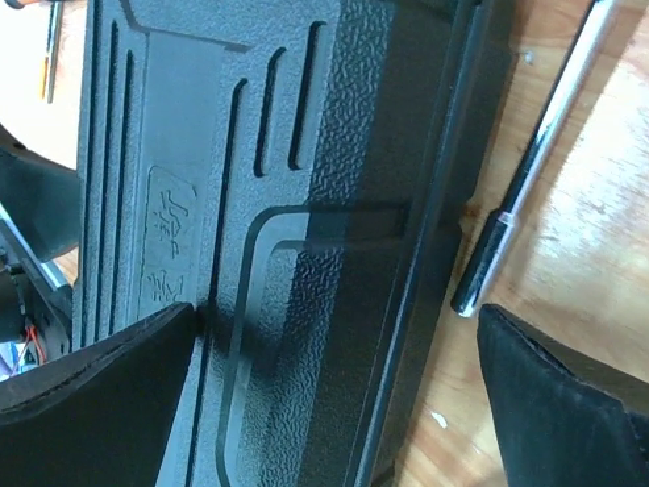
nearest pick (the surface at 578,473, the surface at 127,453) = surface at 578,473
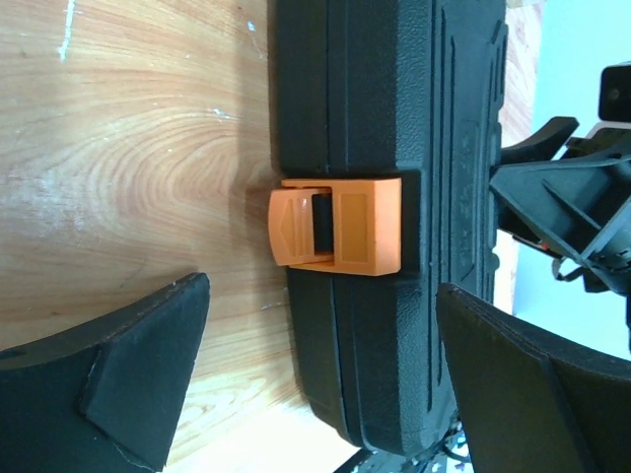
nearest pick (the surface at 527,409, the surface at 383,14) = surface at 527,409
